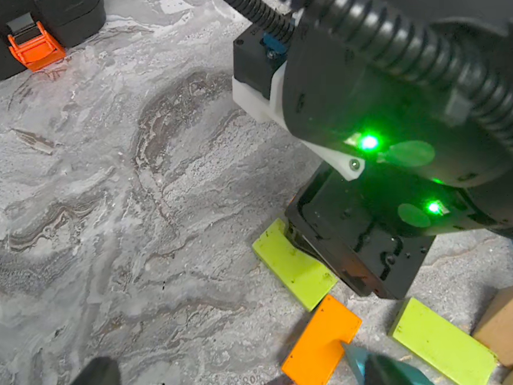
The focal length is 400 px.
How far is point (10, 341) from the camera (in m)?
0.303
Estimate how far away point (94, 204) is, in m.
0.341
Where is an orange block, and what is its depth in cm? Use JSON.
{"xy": [315, 358], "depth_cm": 26.7}
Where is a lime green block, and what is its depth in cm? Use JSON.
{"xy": [425, 333], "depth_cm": 26.7}
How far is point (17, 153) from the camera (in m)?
0.367
